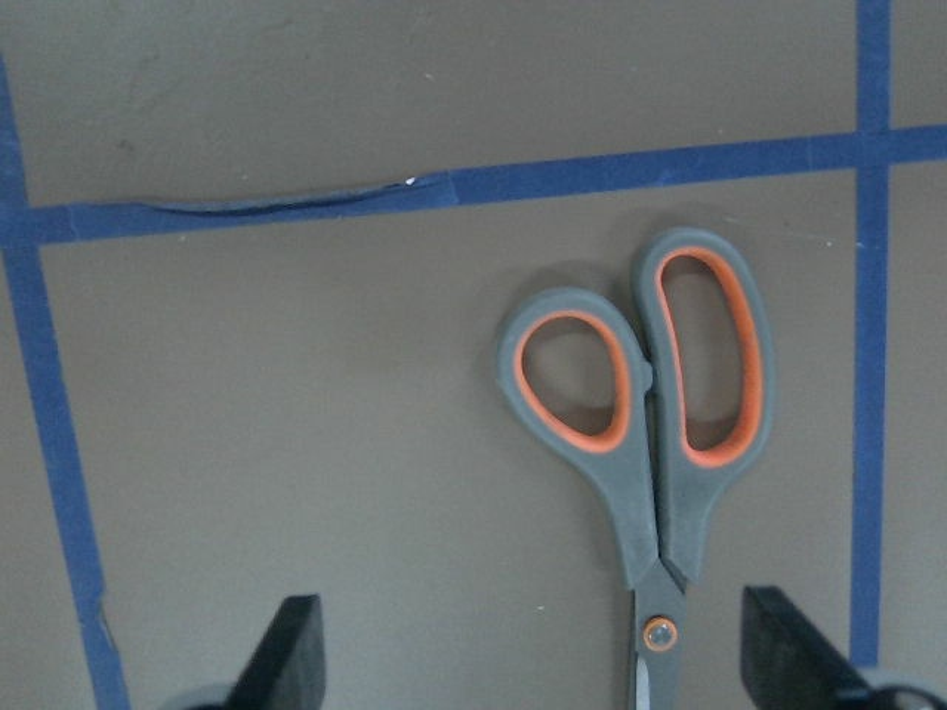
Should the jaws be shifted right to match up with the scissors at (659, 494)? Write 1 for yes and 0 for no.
1

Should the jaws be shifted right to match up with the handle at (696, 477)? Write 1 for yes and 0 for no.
1

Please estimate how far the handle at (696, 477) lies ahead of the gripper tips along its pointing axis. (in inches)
It's 1.6 inches.

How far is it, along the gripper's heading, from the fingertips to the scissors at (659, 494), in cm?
Estimated 4.3 centimetres.

